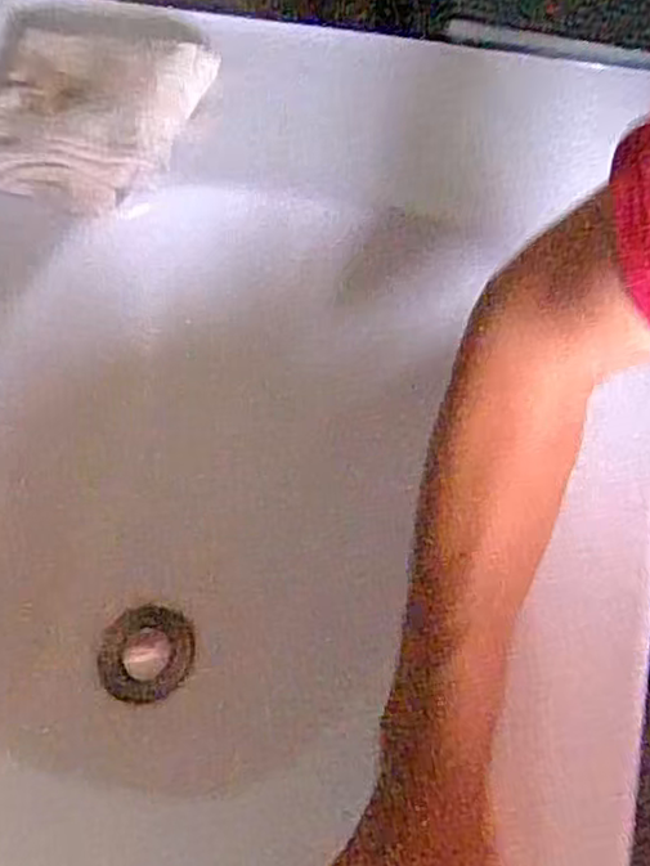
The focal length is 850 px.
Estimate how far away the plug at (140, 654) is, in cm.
53.2
